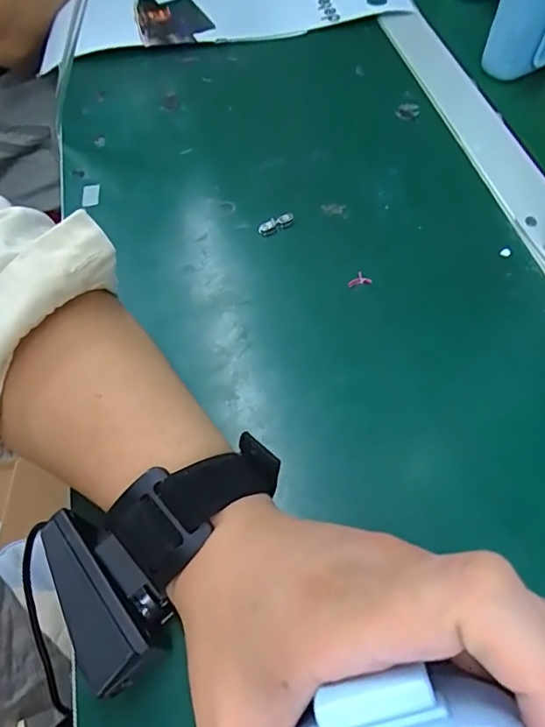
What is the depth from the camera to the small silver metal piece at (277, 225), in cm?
34.1
